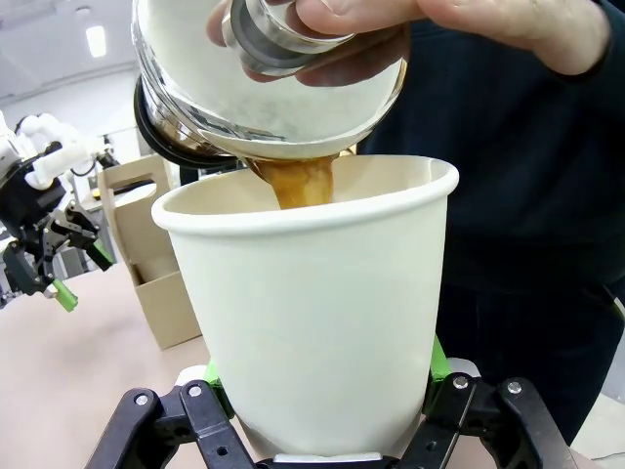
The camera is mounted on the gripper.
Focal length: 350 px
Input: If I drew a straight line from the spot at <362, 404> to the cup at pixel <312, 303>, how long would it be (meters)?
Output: 0.034 meters
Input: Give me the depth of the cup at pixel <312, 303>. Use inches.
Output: 2.7 inches
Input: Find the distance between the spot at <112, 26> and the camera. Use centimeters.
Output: 304.0 centimeters
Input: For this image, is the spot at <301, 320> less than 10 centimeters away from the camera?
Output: yes
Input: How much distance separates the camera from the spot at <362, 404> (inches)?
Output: 3.2 inches
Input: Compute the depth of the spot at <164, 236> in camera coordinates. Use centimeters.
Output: 45.9 centimeters
